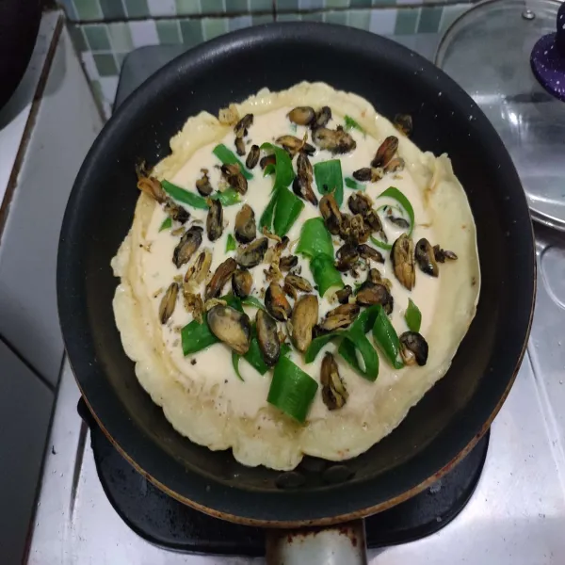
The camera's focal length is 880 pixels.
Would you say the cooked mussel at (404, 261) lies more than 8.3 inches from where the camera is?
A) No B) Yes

B

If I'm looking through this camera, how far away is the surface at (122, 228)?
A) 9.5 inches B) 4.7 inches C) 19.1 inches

C

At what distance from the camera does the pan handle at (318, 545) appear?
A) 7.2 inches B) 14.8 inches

B

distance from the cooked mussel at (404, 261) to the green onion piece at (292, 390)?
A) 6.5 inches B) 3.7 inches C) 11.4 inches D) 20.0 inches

B

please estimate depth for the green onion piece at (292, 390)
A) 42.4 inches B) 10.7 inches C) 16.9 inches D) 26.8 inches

C

